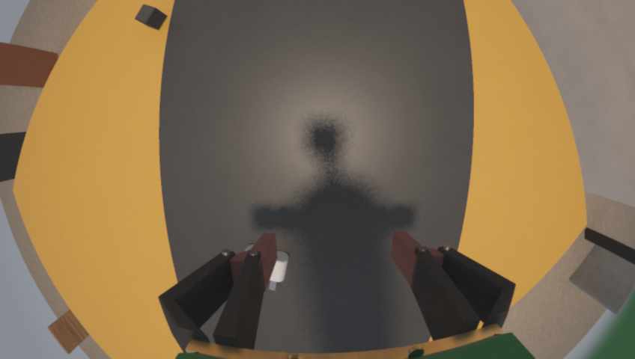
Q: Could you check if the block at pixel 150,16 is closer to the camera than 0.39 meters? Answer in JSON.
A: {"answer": true}
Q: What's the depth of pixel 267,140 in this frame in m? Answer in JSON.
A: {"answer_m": 0.210}
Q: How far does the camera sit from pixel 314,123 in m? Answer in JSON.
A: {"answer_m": 0.206}
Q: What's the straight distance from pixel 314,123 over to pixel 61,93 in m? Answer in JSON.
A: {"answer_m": 0.410}
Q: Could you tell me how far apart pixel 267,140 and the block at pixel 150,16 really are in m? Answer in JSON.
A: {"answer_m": 0.192}
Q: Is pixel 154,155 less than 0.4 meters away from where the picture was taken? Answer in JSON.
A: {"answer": true}
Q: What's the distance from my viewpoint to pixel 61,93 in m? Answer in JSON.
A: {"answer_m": 0.206}
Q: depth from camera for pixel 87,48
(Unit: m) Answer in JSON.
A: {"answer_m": 0.194}
